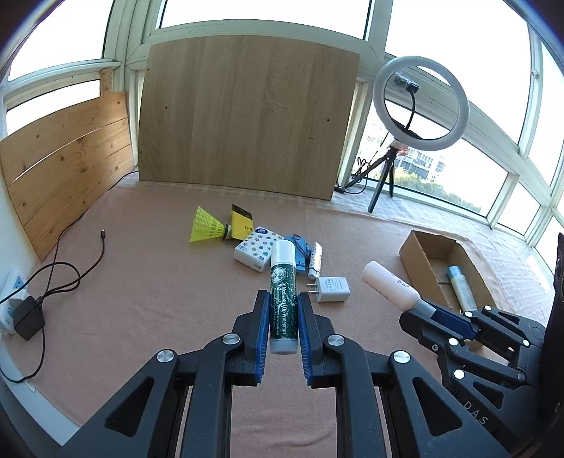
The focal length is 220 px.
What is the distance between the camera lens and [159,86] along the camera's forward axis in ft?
1.268

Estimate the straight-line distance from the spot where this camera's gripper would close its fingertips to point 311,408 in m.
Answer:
0.170

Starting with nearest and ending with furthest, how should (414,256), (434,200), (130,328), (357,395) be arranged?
(357,395) → (130,328) → (414,256) → (434,200)

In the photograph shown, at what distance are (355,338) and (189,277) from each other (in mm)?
259

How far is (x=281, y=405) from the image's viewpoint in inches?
7.48

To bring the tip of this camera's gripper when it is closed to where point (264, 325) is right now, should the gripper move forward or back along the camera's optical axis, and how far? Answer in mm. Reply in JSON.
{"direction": "back", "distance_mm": 35}

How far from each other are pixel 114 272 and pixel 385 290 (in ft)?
1.256

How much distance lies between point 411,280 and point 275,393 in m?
0.317

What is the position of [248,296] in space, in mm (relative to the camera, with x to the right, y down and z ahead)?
(-50, 81, 301)

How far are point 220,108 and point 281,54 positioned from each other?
0.658 feet

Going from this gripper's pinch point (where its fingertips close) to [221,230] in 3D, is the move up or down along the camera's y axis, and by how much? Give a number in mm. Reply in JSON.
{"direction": "up", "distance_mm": 51}

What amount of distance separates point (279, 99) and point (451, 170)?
0.715 metres

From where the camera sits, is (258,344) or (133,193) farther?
(133,193)

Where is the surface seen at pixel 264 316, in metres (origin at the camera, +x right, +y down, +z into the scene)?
(-0.009, 0.036, 0.099)

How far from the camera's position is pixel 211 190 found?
510mm

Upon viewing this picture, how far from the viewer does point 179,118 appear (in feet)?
1.440

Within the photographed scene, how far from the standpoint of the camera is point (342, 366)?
65mm

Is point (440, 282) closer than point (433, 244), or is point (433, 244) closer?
point (440, 282)

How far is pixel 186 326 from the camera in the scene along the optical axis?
0.246 metres

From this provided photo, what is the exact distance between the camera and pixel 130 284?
27.0cm

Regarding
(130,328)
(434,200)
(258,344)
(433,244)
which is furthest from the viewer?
(434,200)

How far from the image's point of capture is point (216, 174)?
517mm

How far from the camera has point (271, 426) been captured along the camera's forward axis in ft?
0.554

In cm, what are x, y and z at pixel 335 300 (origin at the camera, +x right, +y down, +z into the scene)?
(7.8, 9.0, 30.9)

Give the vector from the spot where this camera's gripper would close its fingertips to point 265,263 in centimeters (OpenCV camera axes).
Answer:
(-2.6, 0.1, 19.5)

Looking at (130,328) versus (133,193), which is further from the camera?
(133,193)

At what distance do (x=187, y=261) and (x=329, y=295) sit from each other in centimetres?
23.1
